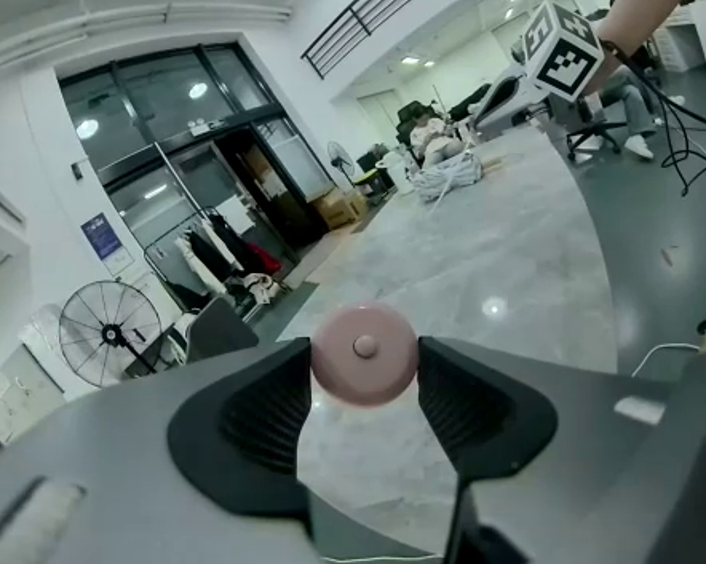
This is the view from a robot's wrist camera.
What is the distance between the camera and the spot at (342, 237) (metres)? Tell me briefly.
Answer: Maybe 3.73 m.
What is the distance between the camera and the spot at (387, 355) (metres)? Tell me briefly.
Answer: Maybe 0.10 m.
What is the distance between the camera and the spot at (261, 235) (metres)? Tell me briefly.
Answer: Maybe 3.61 m.
